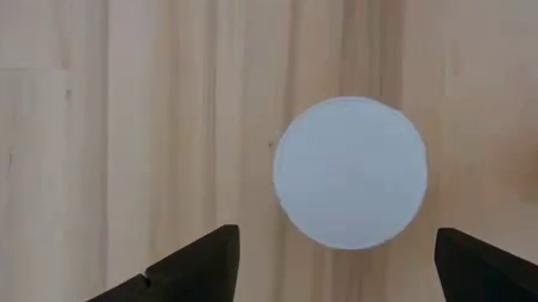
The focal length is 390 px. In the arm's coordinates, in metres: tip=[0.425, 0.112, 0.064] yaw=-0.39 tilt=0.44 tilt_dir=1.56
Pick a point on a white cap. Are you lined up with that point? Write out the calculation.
White cap: pixel (351, 158)
Going straight down, the gripper lands at: (347, 248)
Gap right in the image ≈ 0.001 m
Gap up in the image ≈ 0.025 m
Image right, in the arm's axes = (cos(yaw), sin(yaw)) = (cos(-0.39), sin(-0.39)) = (0.925, -0.380)
Image up, in the arm's axes = (-sin(yaw), cos(yaw)) = (0.380, 0.925)
Move = gap right · image right + gap up · image up = 0.001 · (0.925, -0.380) + 0.025 · (0.380, 0.925) = (0.010, 0.023) m
Goal = tip + move = (0.425, 0.112) + (0.010, 0.023) = (0.435, 0.135) m
Length of the move = √(0.010² + 0.023²) = 0.025 m
Lined up (within 0.02 m)? 0.025 ≥ 0.02, so no
